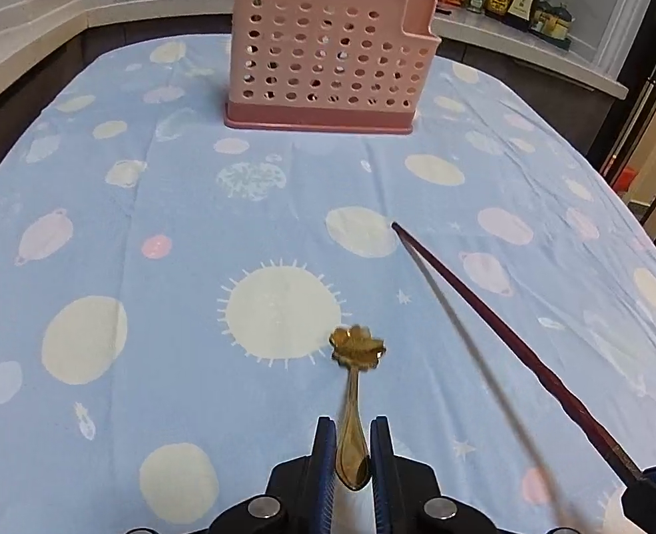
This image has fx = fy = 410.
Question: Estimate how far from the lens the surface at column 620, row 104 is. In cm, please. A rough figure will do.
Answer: 90 centimeters.

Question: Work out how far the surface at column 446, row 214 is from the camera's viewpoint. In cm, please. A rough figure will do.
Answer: 30 centimeters.

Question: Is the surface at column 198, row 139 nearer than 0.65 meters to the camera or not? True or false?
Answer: True.

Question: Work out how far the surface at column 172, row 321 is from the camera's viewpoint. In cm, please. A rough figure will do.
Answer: 20 centimeters.

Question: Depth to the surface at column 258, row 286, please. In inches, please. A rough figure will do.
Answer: 9 inches.

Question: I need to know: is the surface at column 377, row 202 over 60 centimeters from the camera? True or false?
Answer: False.

